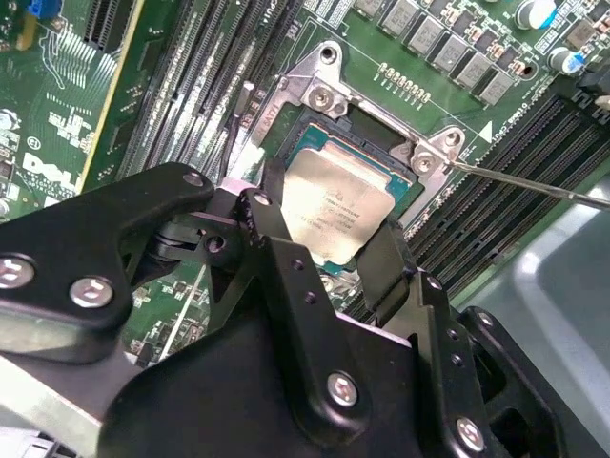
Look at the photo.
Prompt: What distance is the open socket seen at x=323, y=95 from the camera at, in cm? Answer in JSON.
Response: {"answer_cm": 13.2}

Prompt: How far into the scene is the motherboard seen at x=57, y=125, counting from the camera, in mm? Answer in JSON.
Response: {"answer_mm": 145}

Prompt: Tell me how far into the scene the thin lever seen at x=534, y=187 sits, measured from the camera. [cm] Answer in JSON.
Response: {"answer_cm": 14.9}

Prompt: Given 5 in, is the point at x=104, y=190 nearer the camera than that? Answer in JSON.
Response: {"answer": true}

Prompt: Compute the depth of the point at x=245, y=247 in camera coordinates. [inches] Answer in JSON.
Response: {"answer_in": 3.9}

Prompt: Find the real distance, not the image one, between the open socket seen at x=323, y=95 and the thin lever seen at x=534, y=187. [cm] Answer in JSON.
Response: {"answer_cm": 9.1}

